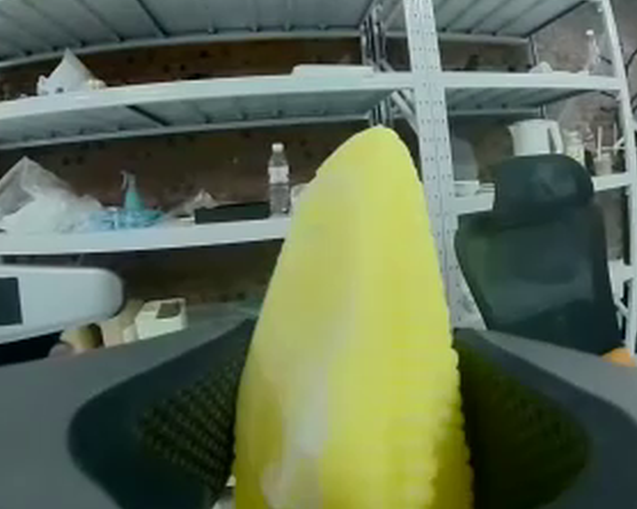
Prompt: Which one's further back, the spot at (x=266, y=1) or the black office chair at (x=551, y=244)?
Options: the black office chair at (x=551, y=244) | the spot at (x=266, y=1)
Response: the spot at (x=266, y=1)

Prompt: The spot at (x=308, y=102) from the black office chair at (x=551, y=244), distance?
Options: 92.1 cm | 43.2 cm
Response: 92.1 cm

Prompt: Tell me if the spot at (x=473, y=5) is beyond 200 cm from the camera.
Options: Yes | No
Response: No

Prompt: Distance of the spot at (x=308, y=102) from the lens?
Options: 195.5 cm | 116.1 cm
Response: 116.1 cm

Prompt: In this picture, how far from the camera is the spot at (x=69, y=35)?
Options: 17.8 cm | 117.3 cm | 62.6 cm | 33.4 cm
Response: 117.3 cm

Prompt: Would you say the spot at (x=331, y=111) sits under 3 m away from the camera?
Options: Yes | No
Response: Yes

